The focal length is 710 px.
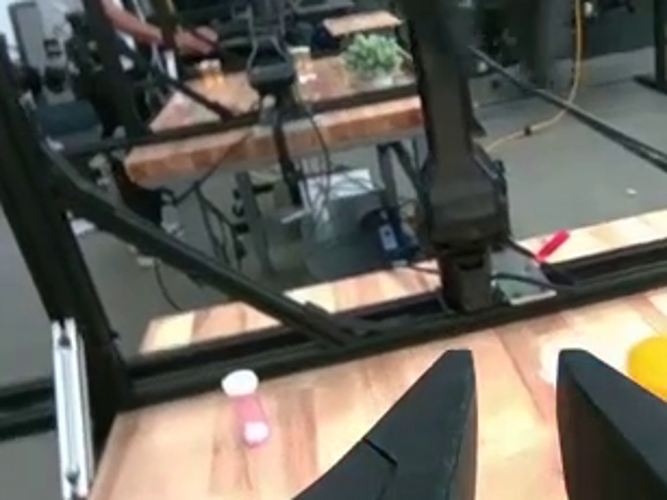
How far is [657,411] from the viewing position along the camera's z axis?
0.08m

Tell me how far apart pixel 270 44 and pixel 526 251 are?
942 mm

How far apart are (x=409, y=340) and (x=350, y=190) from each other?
218.8cm

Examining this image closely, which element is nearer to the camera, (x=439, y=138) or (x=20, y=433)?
(x=439, y=138)

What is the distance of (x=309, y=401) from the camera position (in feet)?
2.18

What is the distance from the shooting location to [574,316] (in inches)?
27.25

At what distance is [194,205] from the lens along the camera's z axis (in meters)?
1.77

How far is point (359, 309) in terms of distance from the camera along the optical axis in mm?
760

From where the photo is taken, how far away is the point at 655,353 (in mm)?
268

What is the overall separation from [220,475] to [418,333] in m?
0.23

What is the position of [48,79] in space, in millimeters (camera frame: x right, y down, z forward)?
(-691, -422, 1915)

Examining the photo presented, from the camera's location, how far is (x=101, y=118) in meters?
1.91

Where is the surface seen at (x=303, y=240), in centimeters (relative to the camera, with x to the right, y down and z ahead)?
(-10.0, -3.5, 269.3)

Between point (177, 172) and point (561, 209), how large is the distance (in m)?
1.89

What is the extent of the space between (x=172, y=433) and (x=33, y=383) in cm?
18.8

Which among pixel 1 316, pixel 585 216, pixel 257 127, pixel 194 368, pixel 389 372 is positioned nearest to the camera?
pixel 389 372

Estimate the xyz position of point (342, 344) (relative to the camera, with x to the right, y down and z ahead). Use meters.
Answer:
(0.011, 0.094, 0.709)

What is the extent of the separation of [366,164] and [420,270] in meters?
2.29

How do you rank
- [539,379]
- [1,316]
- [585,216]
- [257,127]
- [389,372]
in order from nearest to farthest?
[539,379]
[389,372]
[257,127]
[585,216]
[1,316]

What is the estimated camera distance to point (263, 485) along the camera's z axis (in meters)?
0.57

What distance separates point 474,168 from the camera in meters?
0.64

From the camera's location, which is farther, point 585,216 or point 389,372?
point 585,216

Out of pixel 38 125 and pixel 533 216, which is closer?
pixel 38 125
